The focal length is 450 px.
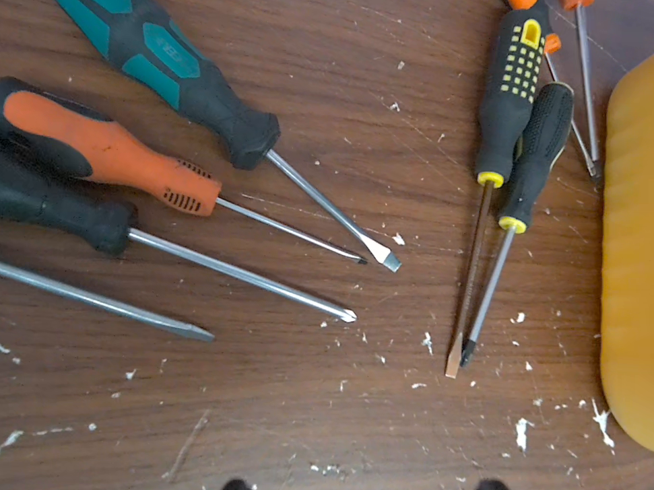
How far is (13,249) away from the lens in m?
0.181

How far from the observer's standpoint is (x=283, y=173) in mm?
216

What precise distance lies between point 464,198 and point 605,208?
95 millimetres

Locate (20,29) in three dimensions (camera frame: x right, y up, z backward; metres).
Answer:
(-0.124, 0.082, -0.192)

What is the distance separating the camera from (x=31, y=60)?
192 mm

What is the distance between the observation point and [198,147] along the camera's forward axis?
206 mm

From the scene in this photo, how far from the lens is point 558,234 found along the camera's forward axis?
258 millimetres

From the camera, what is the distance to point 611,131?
10.51 inches

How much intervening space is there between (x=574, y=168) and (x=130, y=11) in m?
0.250

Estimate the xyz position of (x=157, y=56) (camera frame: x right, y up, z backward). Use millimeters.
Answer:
(-65, 69, -180)

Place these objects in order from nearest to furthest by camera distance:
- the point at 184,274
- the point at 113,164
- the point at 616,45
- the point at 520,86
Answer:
the point at 113,164 → the point at 184,274 → the point at 520,86 → the point at 616,45

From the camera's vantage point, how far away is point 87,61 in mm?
198

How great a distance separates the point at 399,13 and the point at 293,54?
6.9 centimetres

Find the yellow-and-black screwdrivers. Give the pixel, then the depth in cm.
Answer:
(518, 74), 23.4 cm

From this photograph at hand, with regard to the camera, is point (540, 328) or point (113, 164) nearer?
point (113, 164)

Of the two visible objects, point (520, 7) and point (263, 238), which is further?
point (520, 7)

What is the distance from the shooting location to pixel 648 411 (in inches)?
8.45

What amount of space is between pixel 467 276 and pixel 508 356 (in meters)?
0.046
